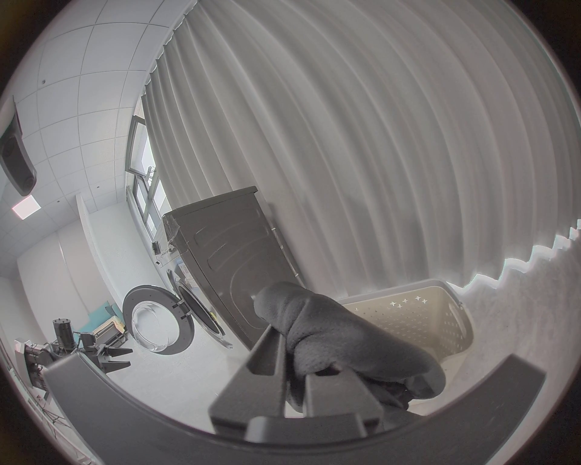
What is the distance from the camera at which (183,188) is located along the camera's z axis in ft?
3.780

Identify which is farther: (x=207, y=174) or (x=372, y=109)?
(x=207, y=174)

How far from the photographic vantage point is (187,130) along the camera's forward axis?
88.4cm

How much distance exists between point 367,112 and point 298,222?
0.607 m

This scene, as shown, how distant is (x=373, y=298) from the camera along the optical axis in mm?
436

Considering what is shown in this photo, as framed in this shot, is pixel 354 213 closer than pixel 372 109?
No

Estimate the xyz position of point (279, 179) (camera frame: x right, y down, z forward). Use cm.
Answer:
(-6.1, -27.7, 80.7)

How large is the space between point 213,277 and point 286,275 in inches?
13.26

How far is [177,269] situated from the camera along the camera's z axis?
447 mm

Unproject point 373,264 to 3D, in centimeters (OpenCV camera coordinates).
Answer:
(42.7, 16.9, 75.4)

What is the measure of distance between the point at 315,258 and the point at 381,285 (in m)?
0.399

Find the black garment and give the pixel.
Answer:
[339, 336]

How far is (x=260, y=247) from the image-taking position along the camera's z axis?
0.619m

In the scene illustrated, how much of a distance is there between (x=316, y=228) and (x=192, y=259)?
606 millimetres

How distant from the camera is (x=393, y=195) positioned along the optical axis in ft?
1.917

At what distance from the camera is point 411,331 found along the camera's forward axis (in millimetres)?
416

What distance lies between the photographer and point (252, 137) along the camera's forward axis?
75.0cm

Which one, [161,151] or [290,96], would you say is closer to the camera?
[290,96]
